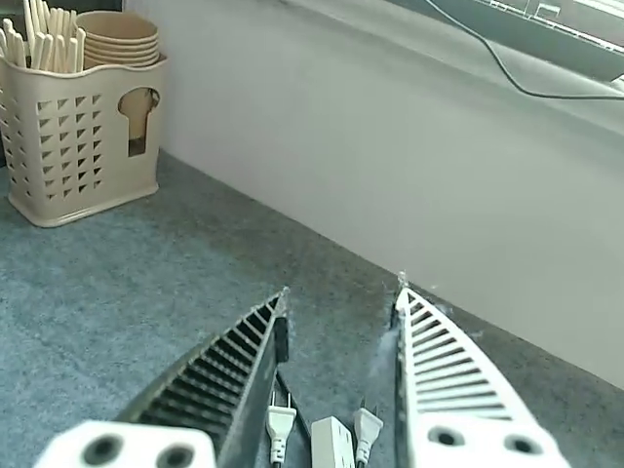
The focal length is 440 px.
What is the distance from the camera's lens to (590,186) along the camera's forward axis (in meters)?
0.39

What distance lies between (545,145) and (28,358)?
441 millimetres

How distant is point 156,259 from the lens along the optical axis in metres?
0.41

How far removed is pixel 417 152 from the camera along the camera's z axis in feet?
1.45

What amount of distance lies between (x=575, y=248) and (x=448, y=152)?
0.500ft

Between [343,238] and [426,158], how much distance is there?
143 millimetres

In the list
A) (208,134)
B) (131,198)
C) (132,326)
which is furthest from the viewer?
(208,134)

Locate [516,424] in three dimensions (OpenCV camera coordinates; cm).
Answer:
(3.6, 3.3, 7.8)

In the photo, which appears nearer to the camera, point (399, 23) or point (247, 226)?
point (399, 23)

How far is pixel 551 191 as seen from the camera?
406mm

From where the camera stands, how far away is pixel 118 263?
0.39 metres

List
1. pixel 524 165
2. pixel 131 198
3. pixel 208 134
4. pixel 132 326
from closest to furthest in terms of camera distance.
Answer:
1. pixel 132 326
2. pixel 524 165
3. pixel 131 198
4. pixel 208 134

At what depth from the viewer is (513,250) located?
452 millimetres

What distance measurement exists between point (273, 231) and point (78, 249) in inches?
7.50

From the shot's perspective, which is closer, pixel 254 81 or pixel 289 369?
pixel 289 369

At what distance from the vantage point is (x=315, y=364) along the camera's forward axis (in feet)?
1.21

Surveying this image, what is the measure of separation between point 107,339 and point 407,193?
1.033ft

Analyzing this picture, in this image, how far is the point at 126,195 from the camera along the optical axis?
1.523ft

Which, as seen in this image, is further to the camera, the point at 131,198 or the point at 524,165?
the point at 131,198

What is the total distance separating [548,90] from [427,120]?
10.2 cm

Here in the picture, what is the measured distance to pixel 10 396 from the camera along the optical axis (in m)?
0.28

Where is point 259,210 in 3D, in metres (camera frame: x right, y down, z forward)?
(-0.060, -0.031, 0.509)

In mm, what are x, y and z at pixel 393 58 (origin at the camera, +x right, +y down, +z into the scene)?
(75, -162, 404)
